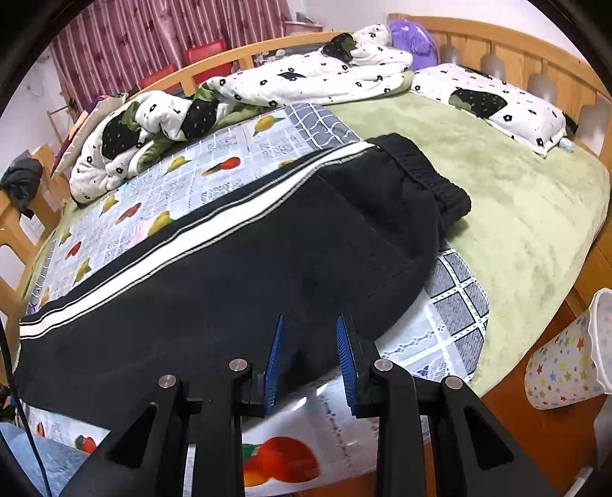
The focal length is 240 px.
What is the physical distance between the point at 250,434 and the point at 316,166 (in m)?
0.280

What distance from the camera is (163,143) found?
0.540 metres

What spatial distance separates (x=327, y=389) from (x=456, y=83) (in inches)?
38.23

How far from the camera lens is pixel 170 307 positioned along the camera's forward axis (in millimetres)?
217

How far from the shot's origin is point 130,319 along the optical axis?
227 millimetres

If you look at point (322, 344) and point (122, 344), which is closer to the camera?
point (322, 344)

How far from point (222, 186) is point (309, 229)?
219 mm

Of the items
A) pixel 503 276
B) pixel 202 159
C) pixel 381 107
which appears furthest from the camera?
pixel 381 107

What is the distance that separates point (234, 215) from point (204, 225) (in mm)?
41

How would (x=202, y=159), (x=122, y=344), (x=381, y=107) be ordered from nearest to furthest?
1. (x=122, y=344)
2. (x=202, y=159)
3. (x=381, y=107)

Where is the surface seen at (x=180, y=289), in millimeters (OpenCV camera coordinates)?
(-141, 31, 227)

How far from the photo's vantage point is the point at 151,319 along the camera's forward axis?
0.718ft

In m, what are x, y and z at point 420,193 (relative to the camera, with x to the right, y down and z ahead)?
(0.108, -0.066, 0.207)

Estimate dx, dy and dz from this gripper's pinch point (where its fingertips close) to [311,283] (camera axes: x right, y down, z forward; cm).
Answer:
(0.0, -1.8, 7.1)

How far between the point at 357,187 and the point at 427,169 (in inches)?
3.40

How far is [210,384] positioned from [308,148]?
407 mm

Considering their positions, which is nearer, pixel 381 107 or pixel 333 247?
pixel 333 247

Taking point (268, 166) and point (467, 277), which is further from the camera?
point (268, 166)

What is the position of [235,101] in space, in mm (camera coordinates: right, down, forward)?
(-235, -500, 587)

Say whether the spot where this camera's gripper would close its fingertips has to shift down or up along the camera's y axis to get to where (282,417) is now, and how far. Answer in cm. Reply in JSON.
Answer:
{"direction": "down", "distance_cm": 7.7}

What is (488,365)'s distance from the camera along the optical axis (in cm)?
14.4

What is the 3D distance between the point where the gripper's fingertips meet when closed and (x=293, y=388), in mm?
64

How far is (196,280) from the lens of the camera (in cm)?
22.9

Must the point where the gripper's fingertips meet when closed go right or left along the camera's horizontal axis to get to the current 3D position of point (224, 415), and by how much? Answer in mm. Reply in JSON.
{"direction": "left", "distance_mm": 27}

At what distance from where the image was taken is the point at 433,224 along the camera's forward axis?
0.189 metres

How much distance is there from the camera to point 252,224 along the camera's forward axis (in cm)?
25.6

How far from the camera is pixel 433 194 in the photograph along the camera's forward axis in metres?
0.204
